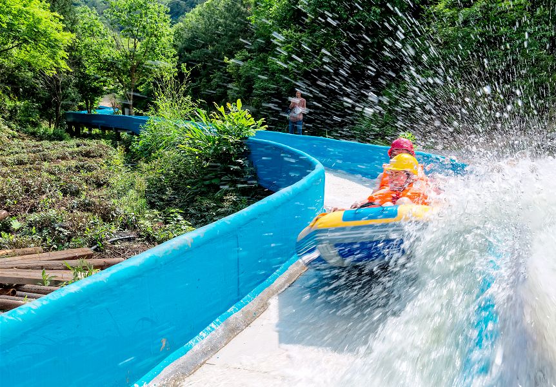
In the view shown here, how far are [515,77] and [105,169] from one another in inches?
508

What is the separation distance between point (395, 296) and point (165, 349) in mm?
1957

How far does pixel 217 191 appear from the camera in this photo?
10.1 metres

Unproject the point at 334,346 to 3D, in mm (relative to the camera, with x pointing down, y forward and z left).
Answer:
(1128, 3303, -415)

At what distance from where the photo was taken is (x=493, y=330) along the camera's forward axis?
2967mm

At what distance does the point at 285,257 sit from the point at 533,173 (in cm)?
291

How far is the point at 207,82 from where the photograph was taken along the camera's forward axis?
38844mm

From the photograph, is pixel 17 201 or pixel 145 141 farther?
pixel 145 141

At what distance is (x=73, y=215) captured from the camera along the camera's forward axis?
770 cm

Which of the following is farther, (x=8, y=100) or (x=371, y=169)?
(x=8, y=100)

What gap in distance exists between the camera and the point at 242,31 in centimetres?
3616

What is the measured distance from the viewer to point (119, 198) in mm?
9938

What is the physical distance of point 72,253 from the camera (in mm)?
6172

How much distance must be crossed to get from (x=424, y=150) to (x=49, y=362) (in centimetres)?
1248

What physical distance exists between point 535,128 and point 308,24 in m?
12.3

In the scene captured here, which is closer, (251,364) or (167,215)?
(251,364)

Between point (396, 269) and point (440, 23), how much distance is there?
1466 cm

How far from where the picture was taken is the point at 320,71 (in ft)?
73.2

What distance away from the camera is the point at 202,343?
343cm

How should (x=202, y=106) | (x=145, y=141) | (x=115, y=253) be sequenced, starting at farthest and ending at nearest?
(x=202, y=106) → (x=145, y=141) → (x=115, y=253)

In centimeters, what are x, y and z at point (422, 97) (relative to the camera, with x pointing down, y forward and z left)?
(-375, 1756, -564)

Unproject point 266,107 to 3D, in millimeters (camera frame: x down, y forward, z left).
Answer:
(-5092, 26531, 667)

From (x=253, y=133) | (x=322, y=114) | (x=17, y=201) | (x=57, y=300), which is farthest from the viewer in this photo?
(x=322, y=114)
